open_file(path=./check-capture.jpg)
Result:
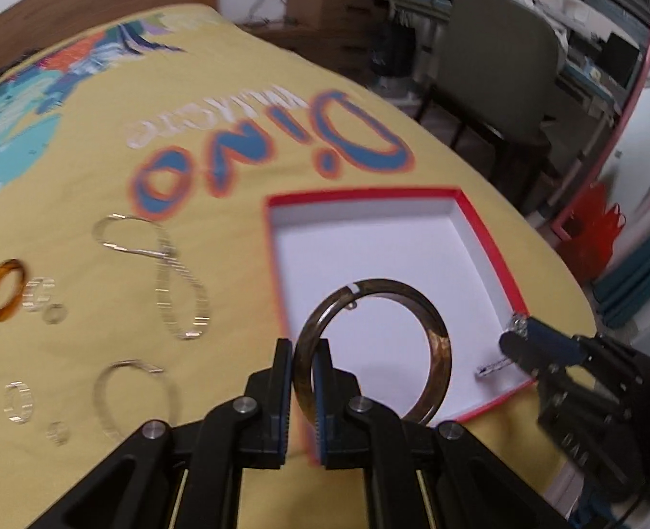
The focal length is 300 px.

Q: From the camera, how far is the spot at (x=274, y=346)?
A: 21.3 cm
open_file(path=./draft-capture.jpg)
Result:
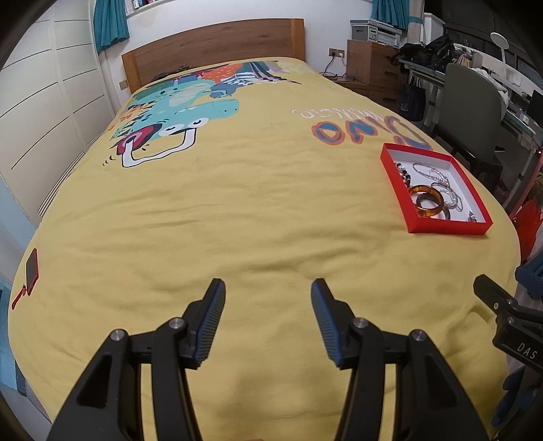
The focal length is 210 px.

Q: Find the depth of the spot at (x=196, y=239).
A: 28.4 cm
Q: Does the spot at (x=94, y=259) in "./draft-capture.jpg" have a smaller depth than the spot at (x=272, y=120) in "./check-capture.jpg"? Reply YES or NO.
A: YES
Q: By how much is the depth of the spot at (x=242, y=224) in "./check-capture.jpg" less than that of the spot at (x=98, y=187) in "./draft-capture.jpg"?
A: 14.7 cm
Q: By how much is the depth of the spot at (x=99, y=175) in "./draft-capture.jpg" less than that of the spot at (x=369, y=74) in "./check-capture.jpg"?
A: 113.2 cm
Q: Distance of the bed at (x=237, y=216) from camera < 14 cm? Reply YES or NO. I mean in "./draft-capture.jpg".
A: NO
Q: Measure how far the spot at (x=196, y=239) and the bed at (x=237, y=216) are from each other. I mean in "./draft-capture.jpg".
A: 6.9 cm
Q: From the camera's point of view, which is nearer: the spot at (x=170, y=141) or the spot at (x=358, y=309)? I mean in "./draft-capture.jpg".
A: The spot at (x=358, y=309)
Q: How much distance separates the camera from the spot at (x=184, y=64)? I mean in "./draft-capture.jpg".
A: 122.9 cm
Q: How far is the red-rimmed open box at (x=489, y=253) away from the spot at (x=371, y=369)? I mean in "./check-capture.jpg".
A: 15.9 cm
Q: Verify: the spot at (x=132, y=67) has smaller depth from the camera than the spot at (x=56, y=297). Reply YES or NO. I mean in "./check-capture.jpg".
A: NO
